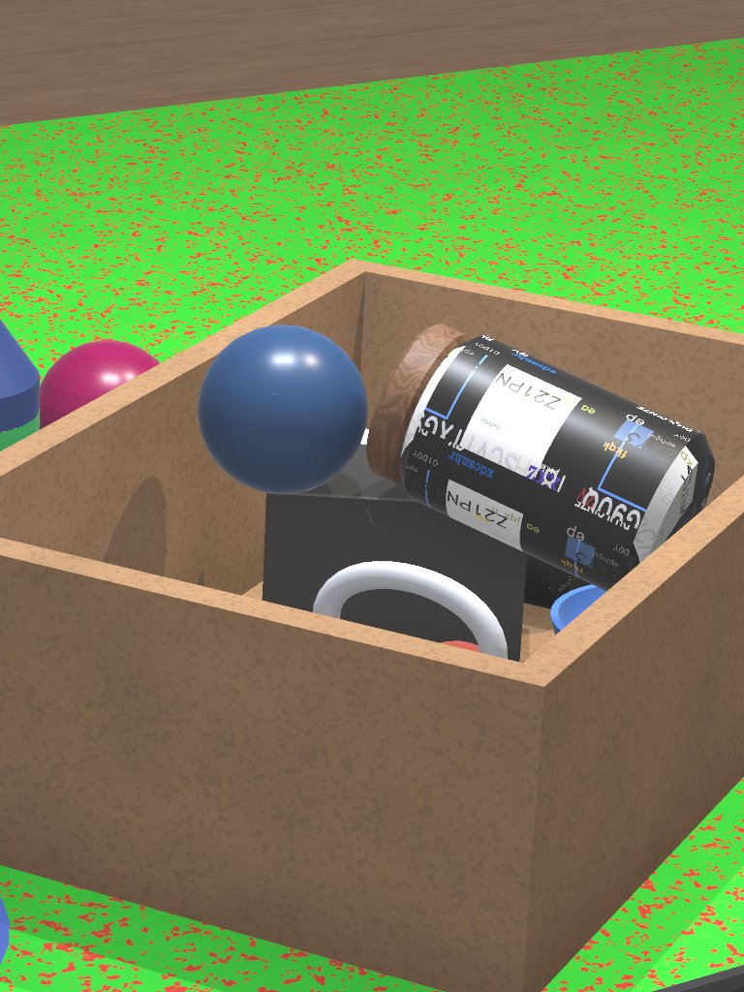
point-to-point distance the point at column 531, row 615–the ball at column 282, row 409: 0.20 m
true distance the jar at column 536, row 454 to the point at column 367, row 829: 0.20 m
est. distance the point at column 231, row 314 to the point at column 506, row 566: 0.50 m
